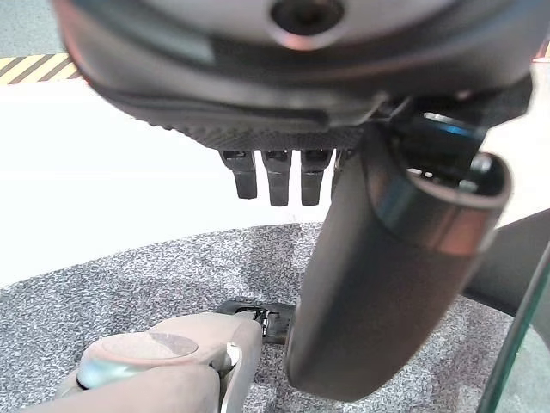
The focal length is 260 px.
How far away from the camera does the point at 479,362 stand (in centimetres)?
49.4

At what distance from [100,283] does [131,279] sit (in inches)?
1.89

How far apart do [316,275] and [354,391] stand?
3.9cm

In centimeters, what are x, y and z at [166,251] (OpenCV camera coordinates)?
(-21.8, 6.1, 46.6)

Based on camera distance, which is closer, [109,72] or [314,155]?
[109,72]

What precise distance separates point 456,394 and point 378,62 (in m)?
0.624

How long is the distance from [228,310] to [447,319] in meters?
0.415

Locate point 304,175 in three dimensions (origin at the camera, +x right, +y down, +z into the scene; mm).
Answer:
(11, -28, 174)

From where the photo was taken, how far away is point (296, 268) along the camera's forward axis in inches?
19.30

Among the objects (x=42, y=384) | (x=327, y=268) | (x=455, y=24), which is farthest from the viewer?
(x=42, y=384)

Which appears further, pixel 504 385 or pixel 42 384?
pixel 42 384

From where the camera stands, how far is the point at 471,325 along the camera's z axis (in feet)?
1.664

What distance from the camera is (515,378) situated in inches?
6.71

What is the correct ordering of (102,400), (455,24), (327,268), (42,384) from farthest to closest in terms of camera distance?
(42,384) → (102,400) → (327,268) → (455,24)

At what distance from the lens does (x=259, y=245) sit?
0.492 metres

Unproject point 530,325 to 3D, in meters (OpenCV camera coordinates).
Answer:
(0.173, 0.077, 0.185)

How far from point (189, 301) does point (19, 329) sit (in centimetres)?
25.8

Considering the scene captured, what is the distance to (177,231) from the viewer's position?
1.586 ft

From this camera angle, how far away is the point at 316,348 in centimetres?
6.7

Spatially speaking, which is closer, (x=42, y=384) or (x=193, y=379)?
(x=193, y=379)

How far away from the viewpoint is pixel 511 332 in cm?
18.2

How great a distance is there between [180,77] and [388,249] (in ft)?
0.166

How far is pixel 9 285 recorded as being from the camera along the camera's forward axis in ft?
1.361
